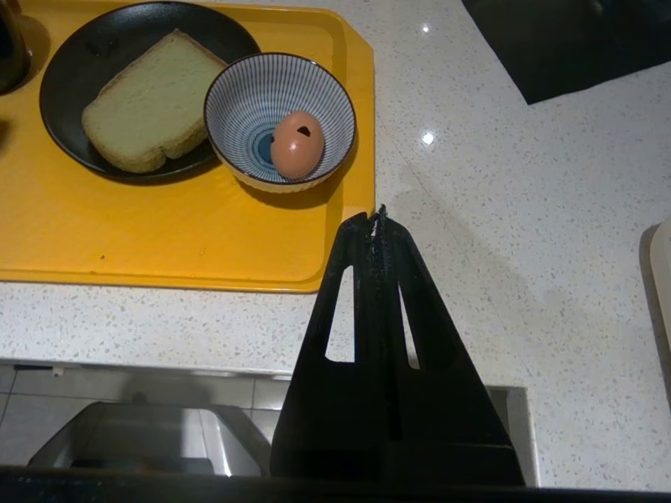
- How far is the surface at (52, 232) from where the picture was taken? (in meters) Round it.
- It's about 0.37 meters away.
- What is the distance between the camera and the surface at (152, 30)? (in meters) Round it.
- It's 0.43 meters away.
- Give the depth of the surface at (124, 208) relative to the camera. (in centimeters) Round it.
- I'd estimate 38 centimeters.
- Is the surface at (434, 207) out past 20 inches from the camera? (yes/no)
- no
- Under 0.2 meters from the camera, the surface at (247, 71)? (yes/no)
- no
